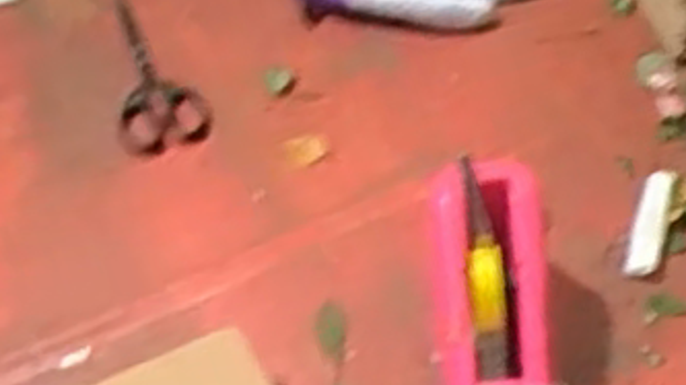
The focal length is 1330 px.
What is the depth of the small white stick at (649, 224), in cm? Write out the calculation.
Edge pixels: (662, 170), (638, 277)
Physical size: about 7.8 cm
Apparent size = sqrt((662 - 638)^2 + (277 - 170)^2) = 110 px
Distance = focal length * physical size / apparent size = 1330 * 7.8 / 110 = 94.3 cm
